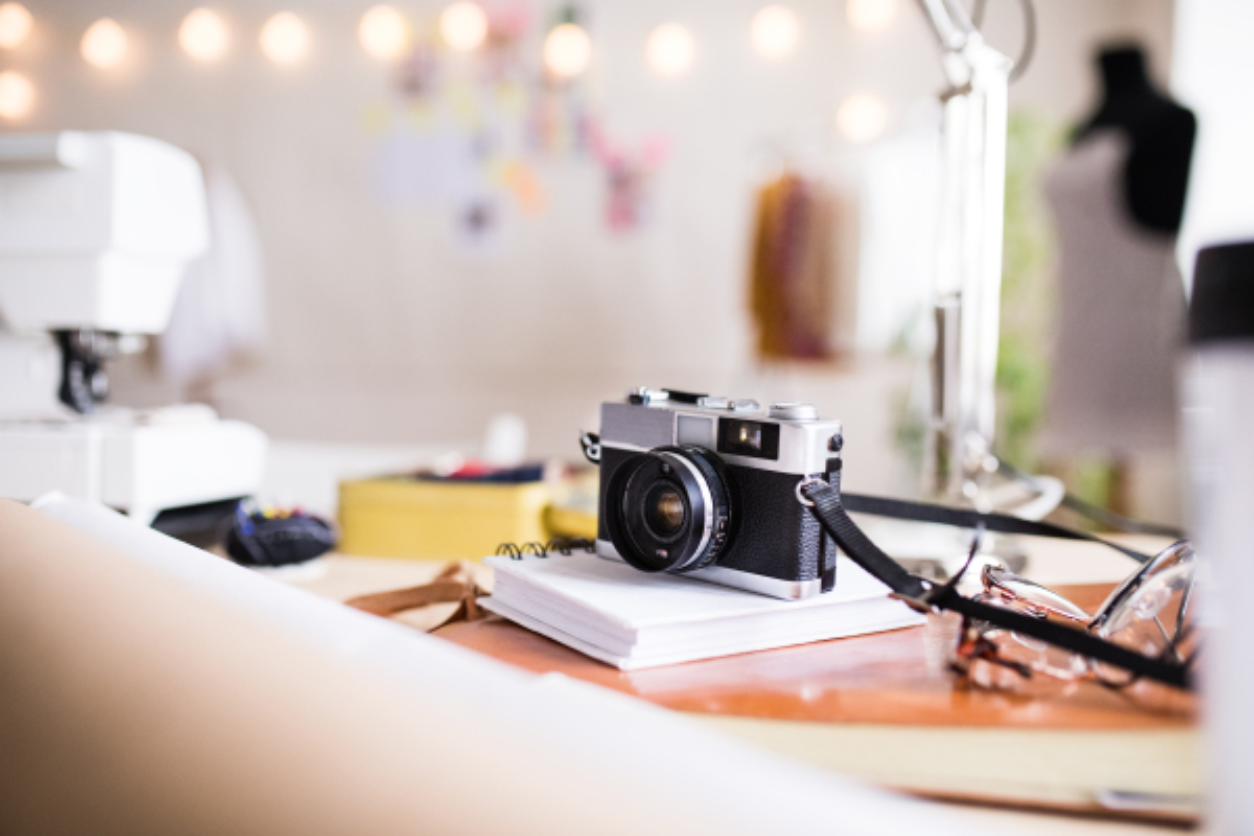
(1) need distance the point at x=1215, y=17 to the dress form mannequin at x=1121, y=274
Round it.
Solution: 69 cm
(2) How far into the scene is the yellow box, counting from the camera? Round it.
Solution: 86 cm
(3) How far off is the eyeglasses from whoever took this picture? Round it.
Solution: 55 cm
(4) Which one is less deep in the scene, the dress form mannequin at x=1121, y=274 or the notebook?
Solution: the notebook
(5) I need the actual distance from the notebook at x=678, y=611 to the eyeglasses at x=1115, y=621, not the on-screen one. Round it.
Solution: 21 cm
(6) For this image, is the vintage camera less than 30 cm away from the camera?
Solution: nope
